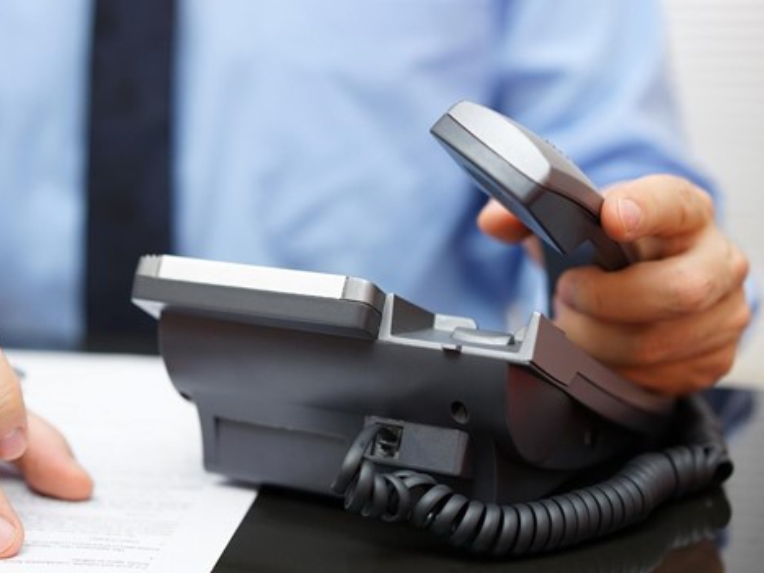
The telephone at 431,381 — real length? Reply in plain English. Taking its longest dimension, the telephone at 431,381 measures about 21.5 centimeters.
